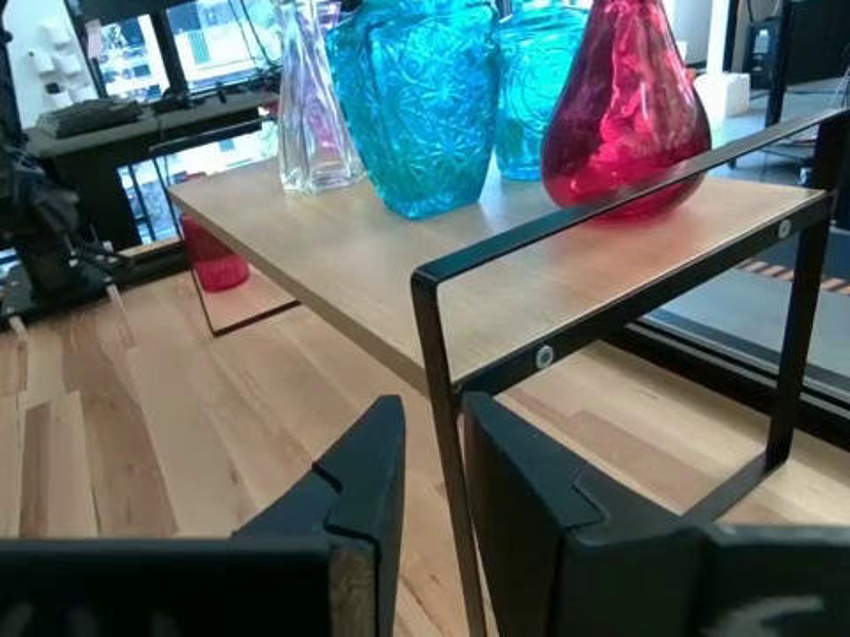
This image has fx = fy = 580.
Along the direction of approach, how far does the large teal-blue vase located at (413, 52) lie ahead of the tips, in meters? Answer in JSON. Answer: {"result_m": 0.185}
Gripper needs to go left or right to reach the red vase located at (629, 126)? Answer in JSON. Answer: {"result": "right"}
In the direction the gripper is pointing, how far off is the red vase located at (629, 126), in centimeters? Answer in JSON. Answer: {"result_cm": 14.4}
